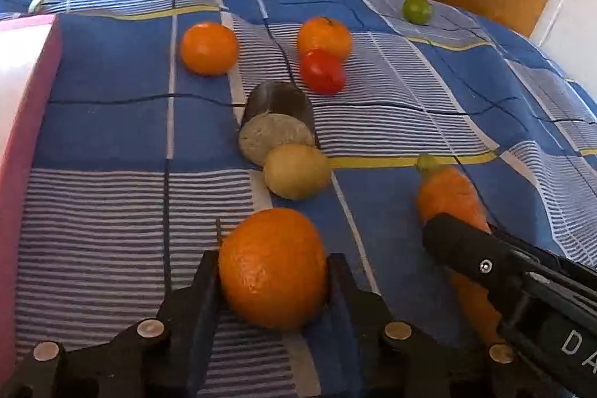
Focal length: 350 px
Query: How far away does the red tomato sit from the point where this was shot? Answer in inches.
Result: Its depth is about 8 inches.
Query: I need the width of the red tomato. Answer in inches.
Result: It measures about 1 inch.
